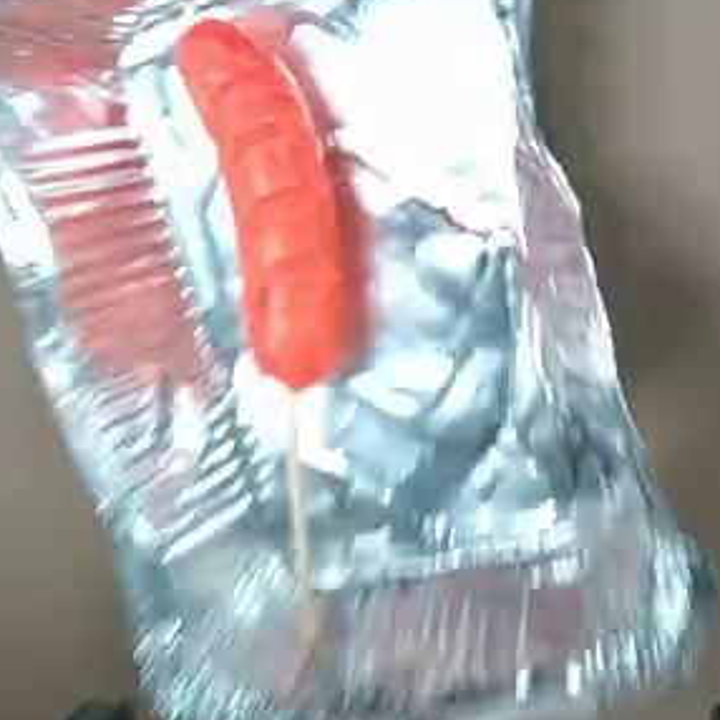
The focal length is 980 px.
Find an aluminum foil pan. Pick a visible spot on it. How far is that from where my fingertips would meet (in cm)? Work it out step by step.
Where the fingertips would meet: pixel (428, 718), depth ≈ 15.6 cm
Aluminum foil pan: pixel (429, 542), depth ≈ 28.5 cm
Forward = object depth - fingertip depth = 28.5 - 15.6 = 12.9 cm
Right of the fingertips ≈ -0.7 cm
Down from the fingertips ≈ -1.0 cm
Total distance = √(forward² + right² + down²) = √(12.9² + (-0.7)² + (-1.0)²) = 13.0 cm
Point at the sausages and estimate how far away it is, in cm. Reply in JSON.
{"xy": [278, 232], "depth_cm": 26.1}
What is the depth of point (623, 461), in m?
0.248
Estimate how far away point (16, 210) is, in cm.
24.3
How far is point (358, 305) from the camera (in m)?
0.269
